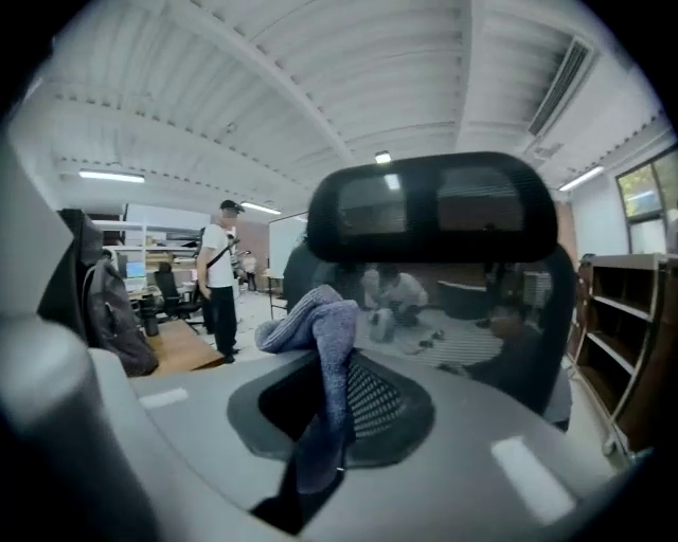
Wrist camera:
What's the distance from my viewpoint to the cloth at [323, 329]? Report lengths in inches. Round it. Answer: 3 in
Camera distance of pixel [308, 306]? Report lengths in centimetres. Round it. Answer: 9 cm
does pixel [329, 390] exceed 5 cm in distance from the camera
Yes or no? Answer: yes
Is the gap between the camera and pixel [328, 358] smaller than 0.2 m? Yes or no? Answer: yes
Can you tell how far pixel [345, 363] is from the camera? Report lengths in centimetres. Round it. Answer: 9 cm
